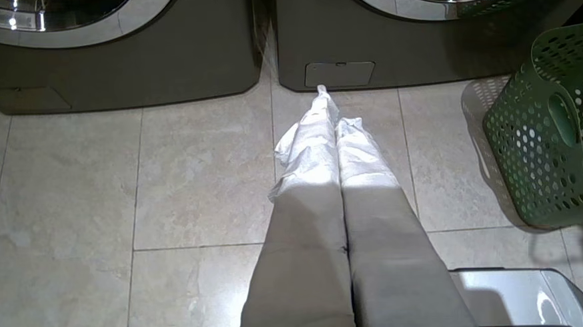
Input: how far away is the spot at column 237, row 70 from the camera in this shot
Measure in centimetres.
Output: 104.7 cm.
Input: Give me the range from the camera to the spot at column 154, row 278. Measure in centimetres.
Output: 101.3 cm.
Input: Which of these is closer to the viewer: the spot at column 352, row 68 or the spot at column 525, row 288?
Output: The spot at column 525, row 288.
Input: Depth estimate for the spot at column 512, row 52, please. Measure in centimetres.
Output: 106.5 cm.
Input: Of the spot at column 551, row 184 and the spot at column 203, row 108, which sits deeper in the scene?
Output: The spot at column 203, row 108.
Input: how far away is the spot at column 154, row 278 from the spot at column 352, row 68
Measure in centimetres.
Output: 67.5 cm.
